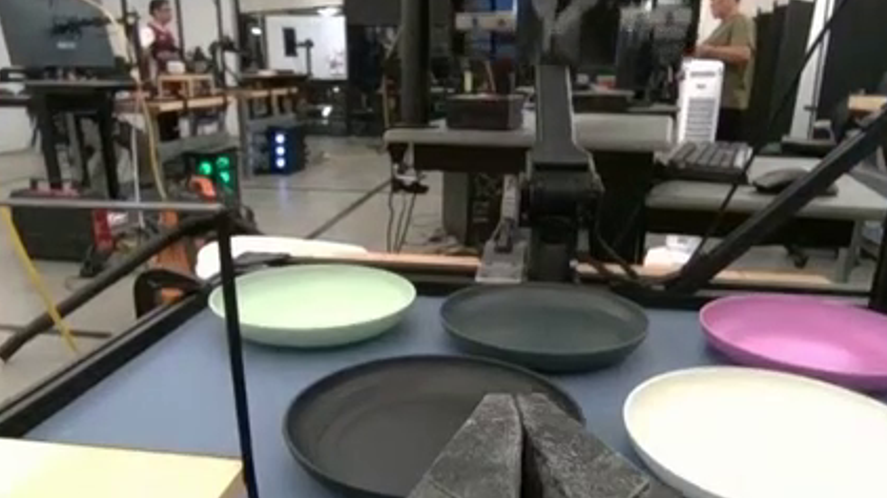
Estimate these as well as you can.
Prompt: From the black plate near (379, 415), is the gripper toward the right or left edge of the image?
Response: right

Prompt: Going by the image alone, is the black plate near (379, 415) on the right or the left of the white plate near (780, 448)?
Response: left

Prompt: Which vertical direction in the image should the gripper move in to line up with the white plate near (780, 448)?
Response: down

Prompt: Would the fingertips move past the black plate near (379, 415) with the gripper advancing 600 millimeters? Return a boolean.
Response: true

